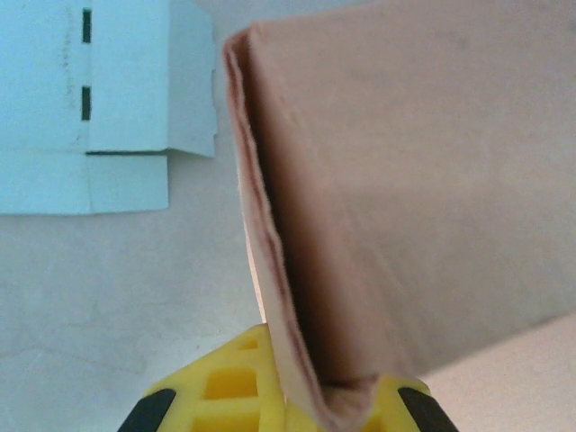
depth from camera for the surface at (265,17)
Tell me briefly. Roughly 0.252 m.
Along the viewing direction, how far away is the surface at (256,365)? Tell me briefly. About 0.071 m.
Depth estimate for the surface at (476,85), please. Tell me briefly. About 0.235 m.
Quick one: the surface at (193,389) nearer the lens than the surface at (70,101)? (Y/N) Y
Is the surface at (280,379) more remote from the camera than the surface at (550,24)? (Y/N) N
